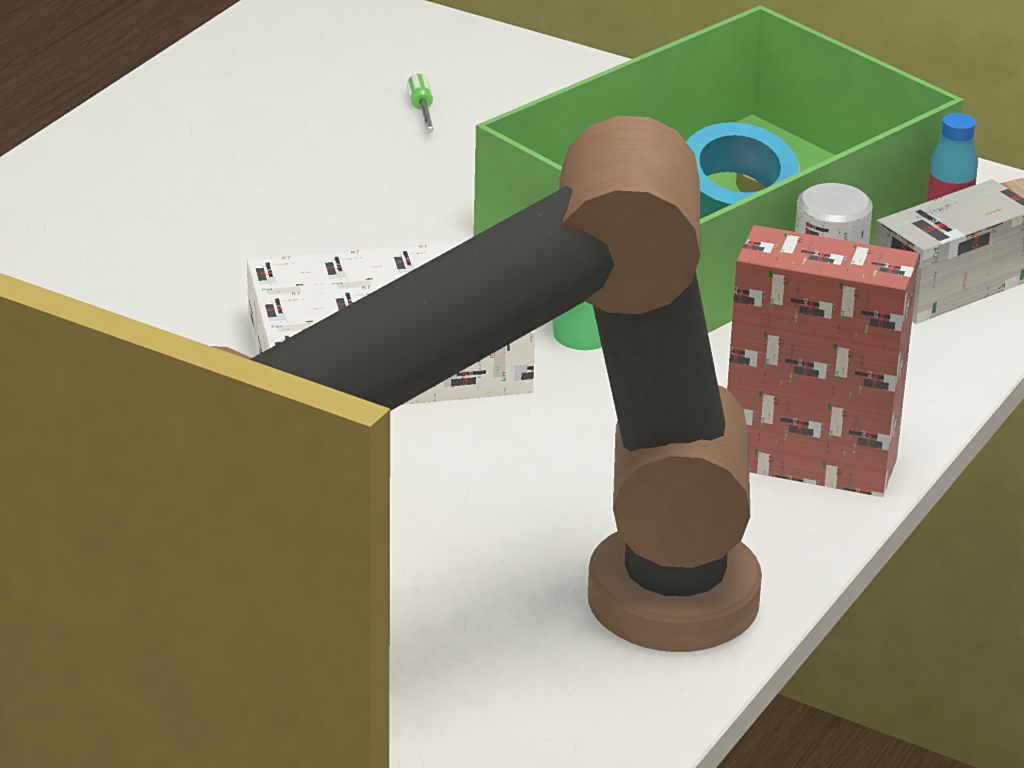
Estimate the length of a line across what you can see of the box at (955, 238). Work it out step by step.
Physical size ~ 10.0 cm
Opposite edges: (940, 197), (977, 300)
Apparent size = sqrt((977 - 940)**2 + (300 - 197)**2) = 109 px
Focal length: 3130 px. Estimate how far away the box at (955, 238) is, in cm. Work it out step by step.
Distance = focal length * physical size / apparent size = 3130 * 10.0 / 109 = 287.2 cm
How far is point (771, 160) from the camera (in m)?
2.914
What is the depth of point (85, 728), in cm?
189.6
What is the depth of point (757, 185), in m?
2.989
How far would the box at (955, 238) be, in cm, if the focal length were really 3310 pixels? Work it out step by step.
Distance = focal length * physical size / apparent size = 3310 * 10.0 / 109 = 303.7 cm
